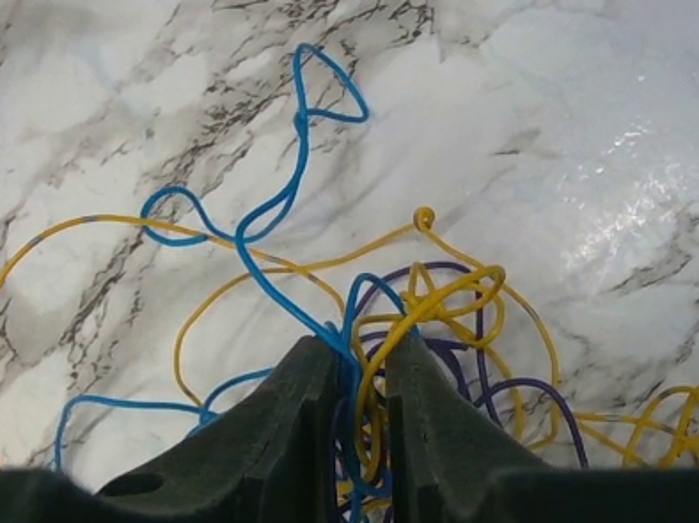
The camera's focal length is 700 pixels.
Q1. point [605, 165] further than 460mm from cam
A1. no

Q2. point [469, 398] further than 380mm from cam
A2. no

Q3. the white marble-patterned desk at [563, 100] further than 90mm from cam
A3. yes

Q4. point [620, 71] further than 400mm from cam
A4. no

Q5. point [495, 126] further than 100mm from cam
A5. yes

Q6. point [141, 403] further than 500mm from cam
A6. no

